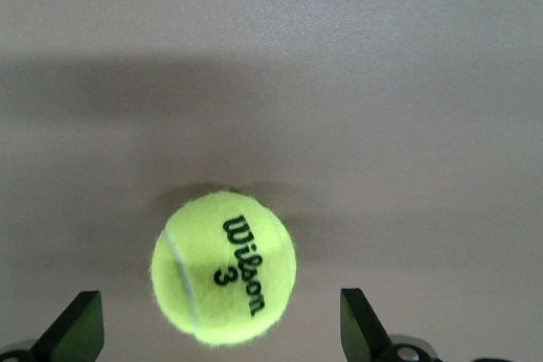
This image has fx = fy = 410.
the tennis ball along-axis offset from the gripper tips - 0.5 cm
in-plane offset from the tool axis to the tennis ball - 0.1 cm to the right, 1.2 cm up
